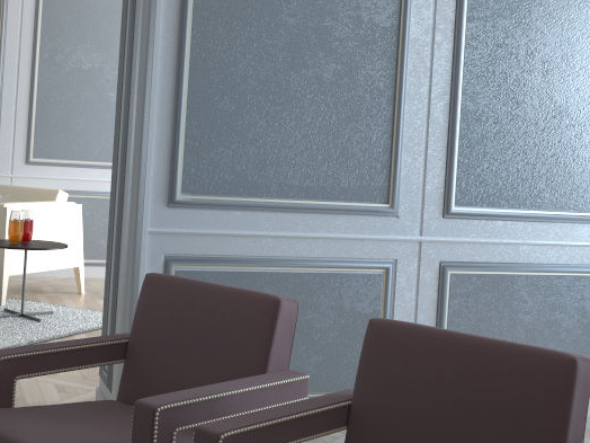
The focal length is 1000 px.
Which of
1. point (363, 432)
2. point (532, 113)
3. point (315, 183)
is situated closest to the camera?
point (363, 432)

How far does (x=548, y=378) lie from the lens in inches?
68.5

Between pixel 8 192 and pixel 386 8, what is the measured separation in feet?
11.4

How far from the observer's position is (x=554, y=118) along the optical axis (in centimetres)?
370

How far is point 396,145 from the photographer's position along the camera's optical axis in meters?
3.48

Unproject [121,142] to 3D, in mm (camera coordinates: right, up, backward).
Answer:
(-584, 266, -3353)

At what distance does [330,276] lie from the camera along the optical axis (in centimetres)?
345

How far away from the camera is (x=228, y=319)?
226cm

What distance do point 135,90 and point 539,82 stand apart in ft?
4.93

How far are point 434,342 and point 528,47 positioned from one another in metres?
2.03

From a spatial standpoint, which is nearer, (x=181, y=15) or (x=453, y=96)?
(x=181, y=15)

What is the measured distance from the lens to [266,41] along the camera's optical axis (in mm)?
3294

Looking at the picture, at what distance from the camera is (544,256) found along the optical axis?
3.74 m

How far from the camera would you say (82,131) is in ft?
22.0

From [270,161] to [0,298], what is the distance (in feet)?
8.77

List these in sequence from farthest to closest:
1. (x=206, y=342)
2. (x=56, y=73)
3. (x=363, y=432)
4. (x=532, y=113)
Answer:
(x=56, y=73), (x=532, y=113), (x=206, y=342), (x=363, y=432)

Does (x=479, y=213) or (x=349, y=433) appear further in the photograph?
(x=479, y=213)

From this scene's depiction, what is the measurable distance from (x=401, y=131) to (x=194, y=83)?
0.76 m

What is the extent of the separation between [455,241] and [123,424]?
1751mm

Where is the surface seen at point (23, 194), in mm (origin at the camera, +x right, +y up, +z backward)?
(-1652, 167, -6098)

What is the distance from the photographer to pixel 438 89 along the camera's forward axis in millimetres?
3526

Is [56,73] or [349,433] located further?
[56,73]

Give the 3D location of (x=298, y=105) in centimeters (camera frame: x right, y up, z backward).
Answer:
(1, 39, -335)
